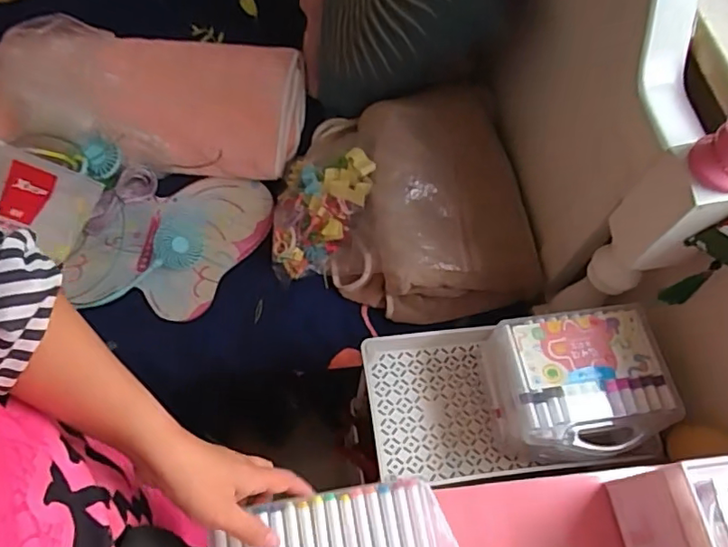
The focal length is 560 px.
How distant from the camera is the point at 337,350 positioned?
88.0 cm

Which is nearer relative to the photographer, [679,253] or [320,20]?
[679,253]

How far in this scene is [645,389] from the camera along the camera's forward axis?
65.1 cm

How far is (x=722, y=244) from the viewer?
56.5cm

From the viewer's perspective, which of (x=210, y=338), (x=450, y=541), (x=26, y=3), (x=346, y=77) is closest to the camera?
(x=450, y=541)

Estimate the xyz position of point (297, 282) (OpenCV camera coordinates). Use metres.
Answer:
(-0.106, 0.015, 0.886)

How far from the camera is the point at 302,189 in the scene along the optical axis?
90.6 cm

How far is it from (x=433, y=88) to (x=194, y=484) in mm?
777

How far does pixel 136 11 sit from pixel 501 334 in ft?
3.42

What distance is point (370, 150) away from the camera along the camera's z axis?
891 millimetres

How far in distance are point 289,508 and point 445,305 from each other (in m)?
0.48

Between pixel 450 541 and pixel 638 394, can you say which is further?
pixel 638 394

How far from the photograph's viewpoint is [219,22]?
3.897ft

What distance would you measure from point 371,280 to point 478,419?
0.26 metres

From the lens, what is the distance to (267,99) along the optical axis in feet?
3.32

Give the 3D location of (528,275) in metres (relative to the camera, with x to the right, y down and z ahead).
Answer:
(0.252, 0.003, 0.867)

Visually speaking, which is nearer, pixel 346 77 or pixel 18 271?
pixel 18 271

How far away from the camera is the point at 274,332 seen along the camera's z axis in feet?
2.88

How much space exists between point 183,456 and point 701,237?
20.99 inches

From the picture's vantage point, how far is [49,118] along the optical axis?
2.910ft

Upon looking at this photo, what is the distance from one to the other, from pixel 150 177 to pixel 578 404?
2.459 ft

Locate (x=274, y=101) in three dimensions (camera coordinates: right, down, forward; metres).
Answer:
(-0.162, -0.307, 1.011)

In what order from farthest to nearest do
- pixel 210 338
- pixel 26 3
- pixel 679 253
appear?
pixel 26 3 → pixel 210 338 → pixel 679 253
